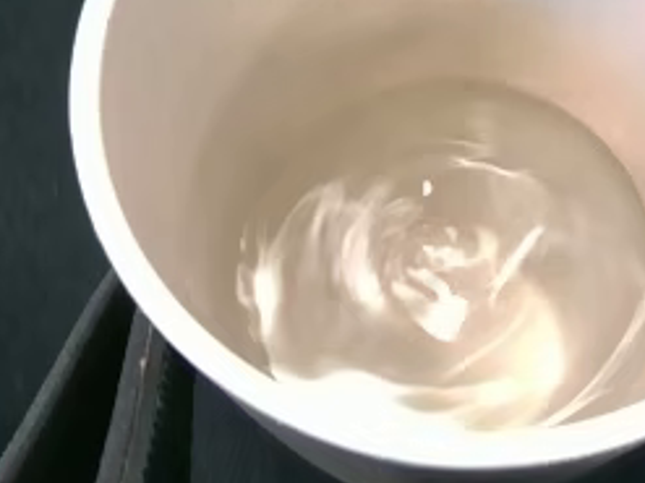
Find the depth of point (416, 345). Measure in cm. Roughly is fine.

15 centimeters

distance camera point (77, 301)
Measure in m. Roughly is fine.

0.20 meters

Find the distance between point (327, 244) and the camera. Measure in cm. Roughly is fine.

15 centimeters

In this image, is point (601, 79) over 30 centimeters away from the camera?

Nope

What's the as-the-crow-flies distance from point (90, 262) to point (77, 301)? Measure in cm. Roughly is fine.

1 centimeter

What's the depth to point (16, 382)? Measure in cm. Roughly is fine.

19 centimeters

